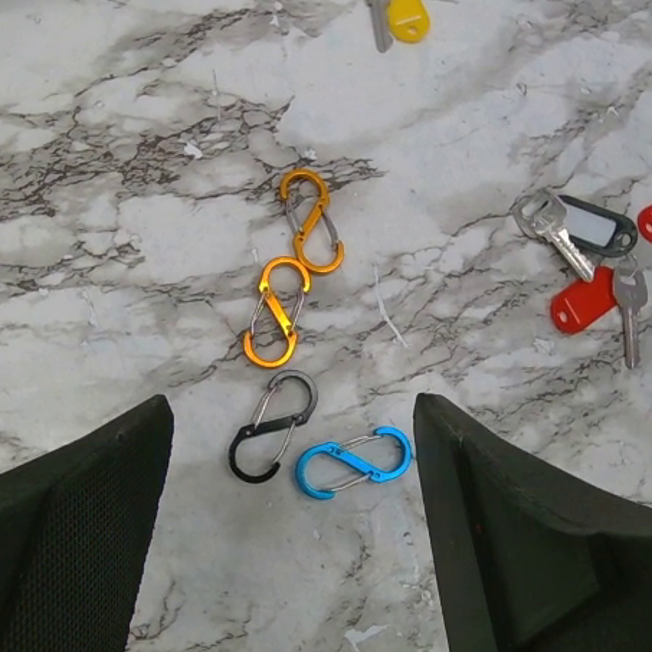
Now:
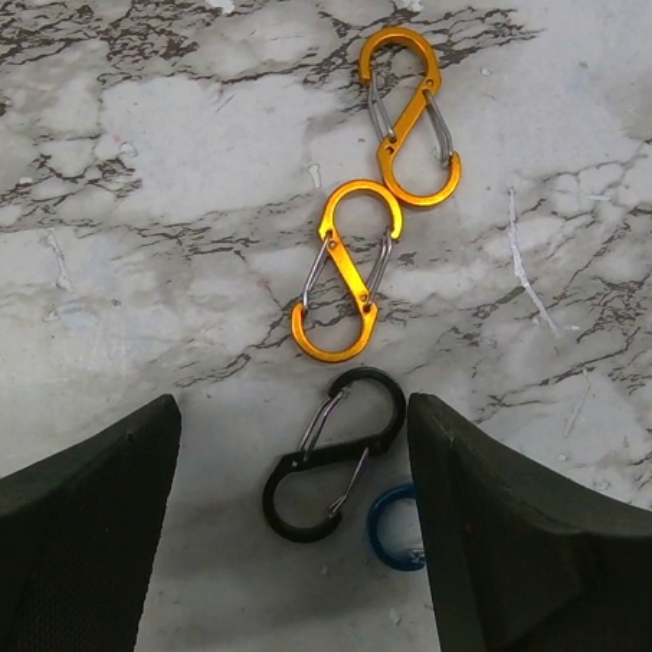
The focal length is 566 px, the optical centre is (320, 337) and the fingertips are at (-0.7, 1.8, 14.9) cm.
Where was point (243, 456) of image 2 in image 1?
[214, 430]
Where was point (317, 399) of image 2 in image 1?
[260, 392]
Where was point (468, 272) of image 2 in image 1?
[352, 312]
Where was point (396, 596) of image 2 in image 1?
[317, 520]
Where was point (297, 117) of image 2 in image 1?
[242, 219]
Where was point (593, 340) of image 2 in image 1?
[430, 352]
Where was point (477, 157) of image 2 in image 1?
[353, 244]
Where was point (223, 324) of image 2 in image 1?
[199, 346]
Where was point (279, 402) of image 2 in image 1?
[236, 394]
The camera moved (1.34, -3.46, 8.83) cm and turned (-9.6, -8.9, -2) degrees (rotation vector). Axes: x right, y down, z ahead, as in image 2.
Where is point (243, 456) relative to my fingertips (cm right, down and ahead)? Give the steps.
Match in image 1: (214, 430)
Lens distortion: small
Without the rotation = (214, 430) rotated by (9.6, 8.9, 2) degrees = (303, 331)
Disparity in y = 331 - 456 = -125 px
Pixels from centre = 331 - 337 = -6 px
Depth = (focal length * move down - pixels from centre * move ahead) / disparity = (566 * (-3.46) - (-6) * 8.83) / (-125) = (-1958.36 - (-52.98)) / (-125) = -1905.38 / (-125) = 15.2 cm
Right of the camera = (x - centre x) * depth / focal length = (243 - 320) * 15.2 / 566 = -2.1 cm
Down from the camera = (y - centre y) * depth / focal length = (456 - 337) * 15.2 / 566 = 3.2 cm
Offset = (right, down, depth) - fingertips = (-2.1, 3.2, 15.2) - (-0.7, 1.8, 14.9) = (-1.4, 1.4, 0.3) cm
Between the fingers? maybe
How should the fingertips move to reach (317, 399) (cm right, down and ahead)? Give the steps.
Match in image 1: (260, 392)
Lens distortion: small
Without the rotation = (260, 392) rotated by (9.6, 8.9, 2) degrees = (348, 296)
Disparity in y = 296 - 399 = -103 px
Pixels from centre = 296 - 337 = -41 px
Depth = (focal length * move down - pixels from centre * move ahead) / disparity = (566 * (-3.46) - (-41) * 8.83) / (-103) = (-1958.36 - (-362.03)) / (-103) = -1596.33 / (-103) = 15.5 cm
Right of the camera = (x - centre x) * depth / focal length = (317 - 320) * 15.5 / 566 = -0.1 cm
Down from the camera = (y - centre y) * depth / focal length = (399 - 337) * 15.5 / 566 = 1.7 cm
Offset = (right, down, depth) - fingertips = (-0.1, 1.7, 15.5) - (-0.7, 1.8, 14.9) = (0.6, -0.1, 0.6) cm
Between the fingers? yes
